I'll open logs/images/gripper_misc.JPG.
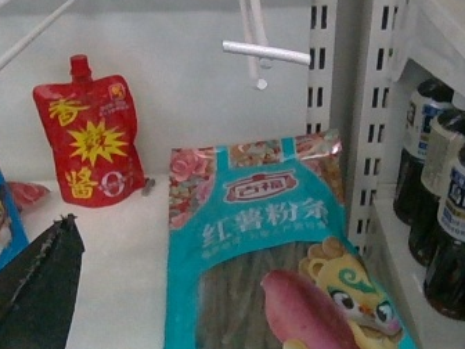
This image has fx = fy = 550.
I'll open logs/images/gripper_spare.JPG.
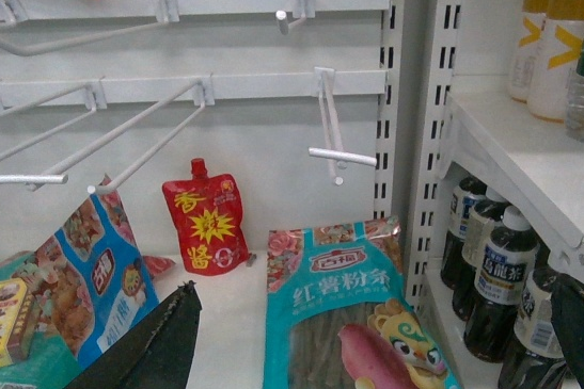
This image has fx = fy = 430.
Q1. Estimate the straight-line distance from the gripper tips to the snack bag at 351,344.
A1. 364 millimetres

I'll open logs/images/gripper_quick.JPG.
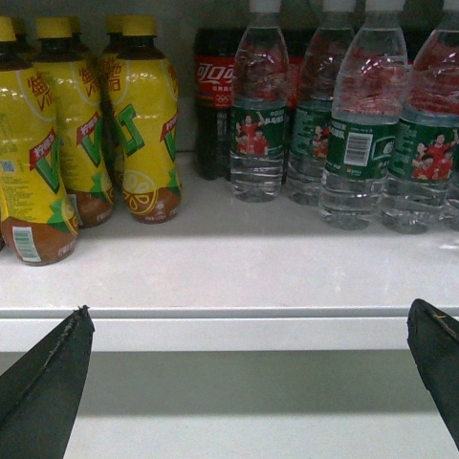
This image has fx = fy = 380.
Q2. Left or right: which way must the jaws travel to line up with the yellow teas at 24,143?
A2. Left

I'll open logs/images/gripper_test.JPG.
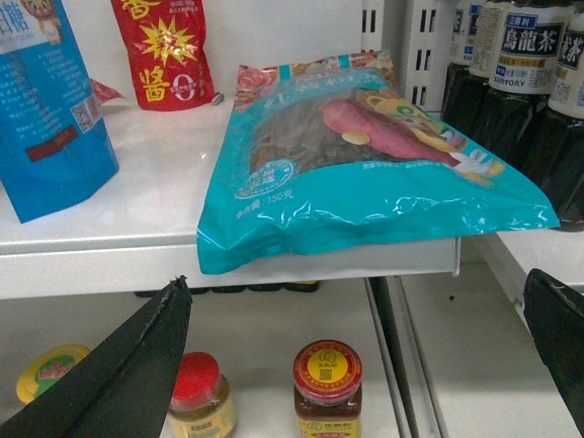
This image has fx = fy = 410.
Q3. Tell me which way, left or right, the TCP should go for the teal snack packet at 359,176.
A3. Right

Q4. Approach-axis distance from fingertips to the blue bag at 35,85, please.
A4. 195 millimetres

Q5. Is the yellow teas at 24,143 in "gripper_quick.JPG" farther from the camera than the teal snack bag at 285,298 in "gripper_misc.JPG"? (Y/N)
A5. N

